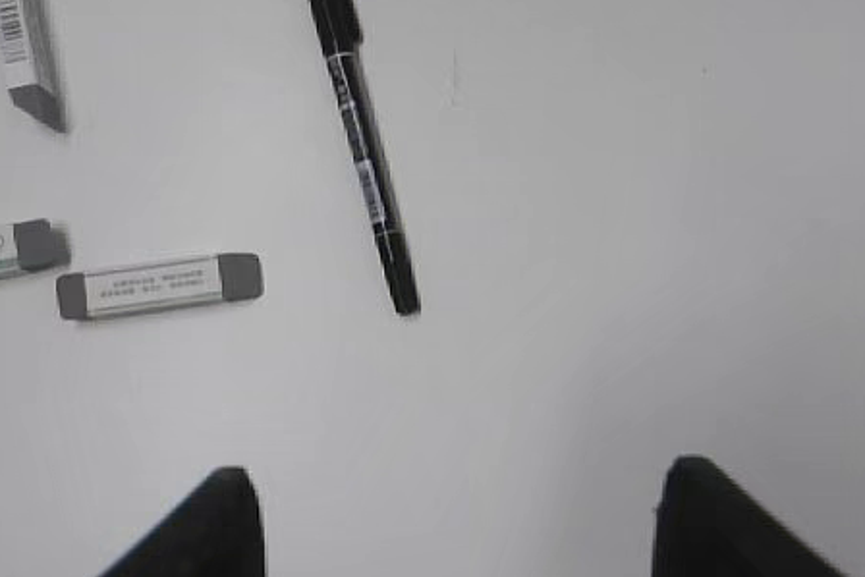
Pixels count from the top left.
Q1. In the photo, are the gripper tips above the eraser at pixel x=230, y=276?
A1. No.

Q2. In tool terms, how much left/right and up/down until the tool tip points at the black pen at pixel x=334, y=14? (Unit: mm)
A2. Needs 38 millimetres to the left and 39 millimetres up to point at the black pen at pixel x=334, y=14.

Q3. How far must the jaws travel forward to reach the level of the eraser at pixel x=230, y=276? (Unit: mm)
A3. 196 millimetres from the fingertips.

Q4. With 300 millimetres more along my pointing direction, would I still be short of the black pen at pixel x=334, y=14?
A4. No.

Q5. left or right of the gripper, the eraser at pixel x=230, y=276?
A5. Looks like left.

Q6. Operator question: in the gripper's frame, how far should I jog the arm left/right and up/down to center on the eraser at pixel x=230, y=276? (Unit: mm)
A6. Aligning the claw with the eraser at pixel x=230, y=276 in gripper coordinates takes 73 millimetres to the left and 39 millimetres down.

